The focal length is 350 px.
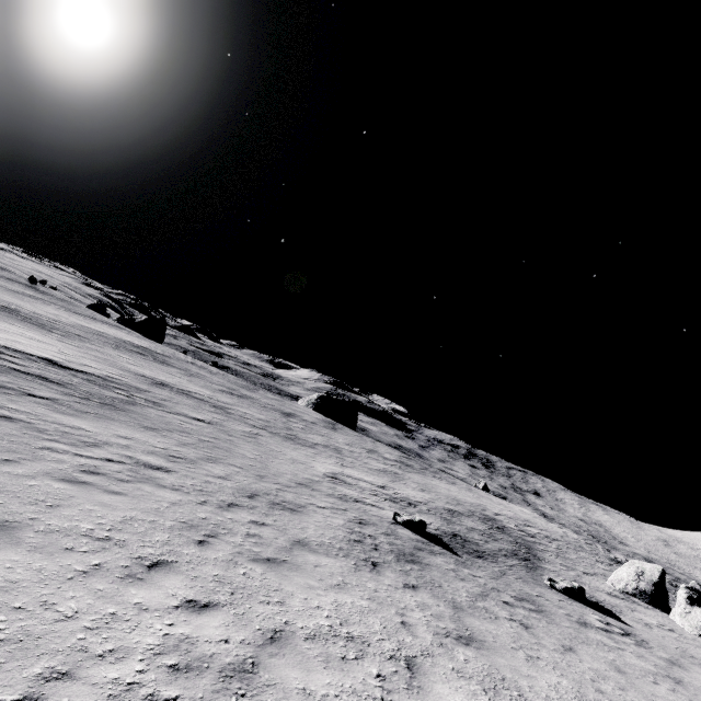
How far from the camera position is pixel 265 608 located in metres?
5.38

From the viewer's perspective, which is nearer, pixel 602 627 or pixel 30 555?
pixel 30 555

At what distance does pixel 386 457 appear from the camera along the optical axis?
4241 cm

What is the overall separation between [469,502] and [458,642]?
2859cm

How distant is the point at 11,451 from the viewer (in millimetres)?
7273

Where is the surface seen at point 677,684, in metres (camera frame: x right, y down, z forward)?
(8.33, 8.50, 8.93)

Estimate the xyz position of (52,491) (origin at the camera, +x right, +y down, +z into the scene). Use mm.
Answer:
(-5402, 2547, 6344)

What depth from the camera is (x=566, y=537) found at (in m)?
33.3

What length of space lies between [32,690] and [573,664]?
9922 mm

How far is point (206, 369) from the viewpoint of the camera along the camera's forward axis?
57438mm

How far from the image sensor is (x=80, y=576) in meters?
4.48

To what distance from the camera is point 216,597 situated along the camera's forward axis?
5.18 metres

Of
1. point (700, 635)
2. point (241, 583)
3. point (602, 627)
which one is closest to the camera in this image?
point (241, 583)

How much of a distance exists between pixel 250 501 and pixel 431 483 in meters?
28.3

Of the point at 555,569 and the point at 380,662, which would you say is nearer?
the point at 380,662

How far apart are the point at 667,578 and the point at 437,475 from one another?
2220 cm

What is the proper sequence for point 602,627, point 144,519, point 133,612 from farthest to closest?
point 602,627, point 144,519, point 133,612

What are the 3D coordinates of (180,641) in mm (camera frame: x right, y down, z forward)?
(-1957, 3341, 4027)

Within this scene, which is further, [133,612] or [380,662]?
[380,662]

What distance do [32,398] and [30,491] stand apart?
7.29 metres

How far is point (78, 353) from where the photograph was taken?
976 inches

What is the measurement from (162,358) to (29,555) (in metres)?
46.8

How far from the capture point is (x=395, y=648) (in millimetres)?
5574
